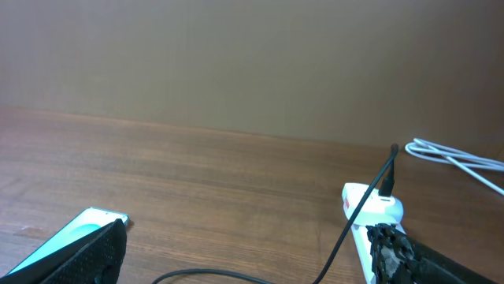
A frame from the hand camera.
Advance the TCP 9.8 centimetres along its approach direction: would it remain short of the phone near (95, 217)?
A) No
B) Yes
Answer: B
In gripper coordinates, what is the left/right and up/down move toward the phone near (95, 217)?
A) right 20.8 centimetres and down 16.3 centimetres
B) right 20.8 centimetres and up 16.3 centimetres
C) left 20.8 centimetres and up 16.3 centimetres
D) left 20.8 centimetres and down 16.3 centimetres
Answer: D
